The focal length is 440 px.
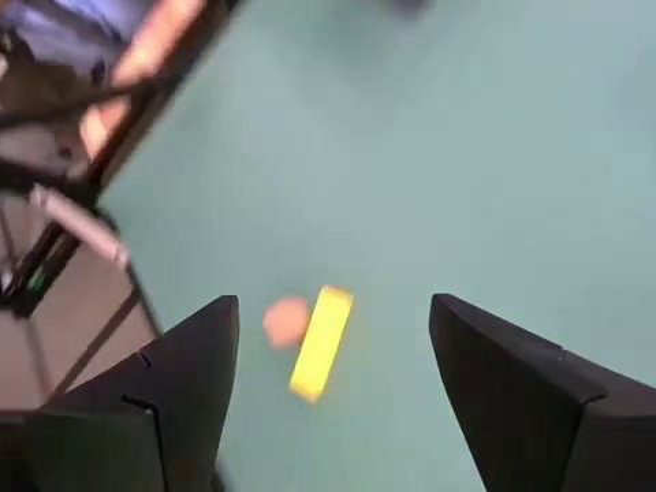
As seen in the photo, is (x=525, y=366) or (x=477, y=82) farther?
(x=477, y=82)

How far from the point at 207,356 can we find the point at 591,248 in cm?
31.9

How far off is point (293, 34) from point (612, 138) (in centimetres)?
34.2

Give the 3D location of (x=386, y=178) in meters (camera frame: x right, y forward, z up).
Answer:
(0.053, 0.412, 0.062)

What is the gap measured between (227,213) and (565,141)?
0.342 metres

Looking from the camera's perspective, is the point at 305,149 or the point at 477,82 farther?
the point at 305,149

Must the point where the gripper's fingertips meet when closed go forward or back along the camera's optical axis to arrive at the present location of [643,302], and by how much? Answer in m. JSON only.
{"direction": "forward", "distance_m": 0.190}

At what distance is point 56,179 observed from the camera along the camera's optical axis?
581mm

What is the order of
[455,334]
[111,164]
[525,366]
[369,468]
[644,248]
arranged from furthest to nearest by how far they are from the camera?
[111,164], [369,468], [644,248], [455,334], [525,366]

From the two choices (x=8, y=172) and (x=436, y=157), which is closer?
(x=436, y=157)

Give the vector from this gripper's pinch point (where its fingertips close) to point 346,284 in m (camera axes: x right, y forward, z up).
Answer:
(0.012, 0.306, -0.018)

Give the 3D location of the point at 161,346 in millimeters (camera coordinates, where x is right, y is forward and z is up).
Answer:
(-29, 75, -17)

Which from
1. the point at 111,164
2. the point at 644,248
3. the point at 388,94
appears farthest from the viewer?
the point at 111,164

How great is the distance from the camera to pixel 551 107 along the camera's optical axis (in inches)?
13.72

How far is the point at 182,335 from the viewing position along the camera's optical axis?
0.262 ft

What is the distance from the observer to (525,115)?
357mm

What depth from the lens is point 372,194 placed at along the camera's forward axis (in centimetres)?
41.6

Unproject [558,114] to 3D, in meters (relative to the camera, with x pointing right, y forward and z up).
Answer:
(0.175, 0.345, 0.100)

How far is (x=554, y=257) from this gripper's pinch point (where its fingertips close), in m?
0.273

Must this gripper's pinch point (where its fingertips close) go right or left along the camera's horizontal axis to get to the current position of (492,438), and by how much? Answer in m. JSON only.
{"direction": "right", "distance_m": 0.026}

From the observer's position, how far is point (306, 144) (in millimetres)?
466

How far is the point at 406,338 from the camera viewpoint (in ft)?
1.239

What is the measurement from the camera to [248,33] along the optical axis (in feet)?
1.771

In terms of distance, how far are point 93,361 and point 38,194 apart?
0.240 meters

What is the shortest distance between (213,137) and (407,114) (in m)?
0.253

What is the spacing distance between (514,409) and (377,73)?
40.9 centimetres

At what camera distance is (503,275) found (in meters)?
0.347
